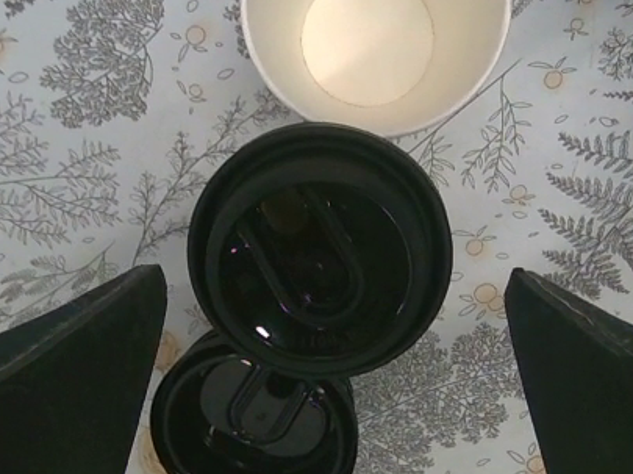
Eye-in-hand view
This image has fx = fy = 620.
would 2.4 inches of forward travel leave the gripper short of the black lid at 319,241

Nope

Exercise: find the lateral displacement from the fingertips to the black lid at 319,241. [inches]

0.2 inches left

